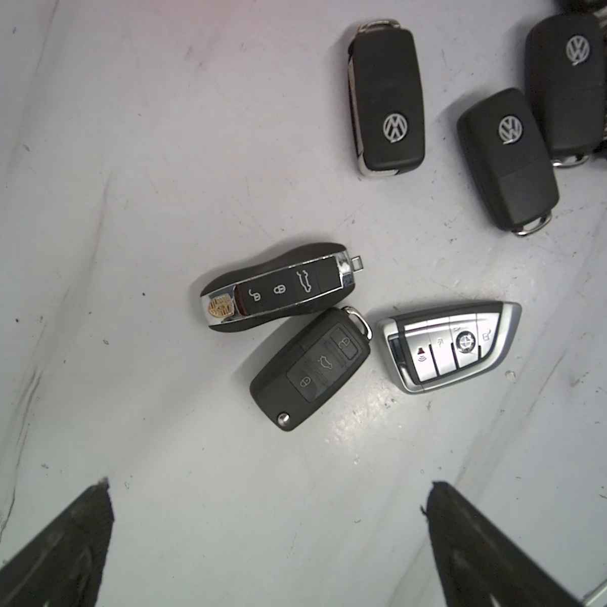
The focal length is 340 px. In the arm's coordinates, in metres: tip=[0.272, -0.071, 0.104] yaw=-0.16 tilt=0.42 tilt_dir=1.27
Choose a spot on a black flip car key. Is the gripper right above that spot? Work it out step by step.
Black flip car key: at (565, 41)
Spot straight below the gripper: (250, 400)
Gap right in the picture: about 0.157 m
Gap up in the picture: about 0.166 m
Picture right, in the arm's axes = (cos(yaw), sin(yaw)) = (cos(-0.16), sin(-0.16)) = (0.987, -0.159)
Picture up, in the arm's axes = (-sin(yaw), cos(yaw)) = (0.159, 0.987)
Move = gap right * picture right + gap up * picture up = 0.157 * (0.987, -0.159) + 0.166 * (0.159, 0.987) = (0.181, 0.139) m
New position = tip + move = (0.272, -0.071) + (0.181, 0.139) = (0.453, 0.068) m
Length of the move = sqrt(0.181^2 + 0.139^2) = 0.228 m
Lined up (within 0.02 m)? 0.228 >= 0.02, so no
